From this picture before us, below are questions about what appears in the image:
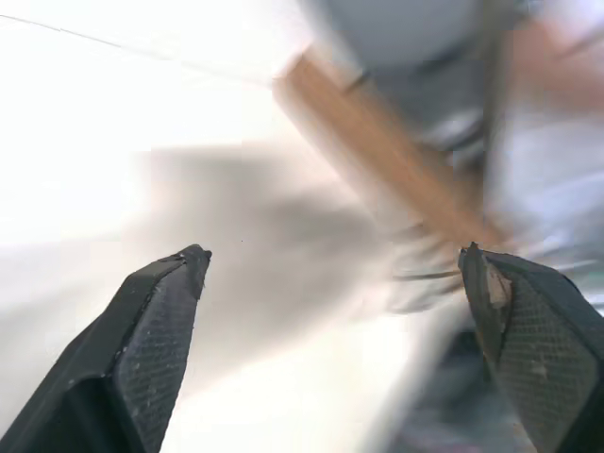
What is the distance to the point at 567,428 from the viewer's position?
6.2cm

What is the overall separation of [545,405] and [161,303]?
74 mm

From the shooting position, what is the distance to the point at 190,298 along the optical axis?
0.091 meters

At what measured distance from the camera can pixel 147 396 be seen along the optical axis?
66 mm

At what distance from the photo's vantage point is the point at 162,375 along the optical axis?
0.072 meters

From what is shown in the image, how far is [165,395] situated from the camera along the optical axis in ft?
0.242

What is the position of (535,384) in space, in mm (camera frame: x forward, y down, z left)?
(69, 29, -44)

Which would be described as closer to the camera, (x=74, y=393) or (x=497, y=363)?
(x=74, y=393)

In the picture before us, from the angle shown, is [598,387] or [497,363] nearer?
[598,387]

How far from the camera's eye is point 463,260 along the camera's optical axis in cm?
10.5

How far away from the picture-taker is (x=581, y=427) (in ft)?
0.197

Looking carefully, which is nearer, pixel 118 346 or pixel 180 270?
pixel 118 346

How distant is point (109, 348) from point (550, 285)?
3.18 inches

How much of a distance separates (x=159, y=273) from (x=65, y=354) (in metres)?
0.022

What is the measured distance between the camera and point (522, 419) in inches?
2.86

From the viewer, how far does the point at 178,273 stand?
0.274 feet

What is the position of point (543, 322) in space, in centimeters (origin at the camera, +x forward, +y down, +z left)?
(6.8, 1.7, -4.4)

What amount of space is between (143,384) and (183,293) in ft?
0.082

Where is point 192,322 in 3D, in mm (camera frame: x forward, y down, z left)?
(93, 24, 27)
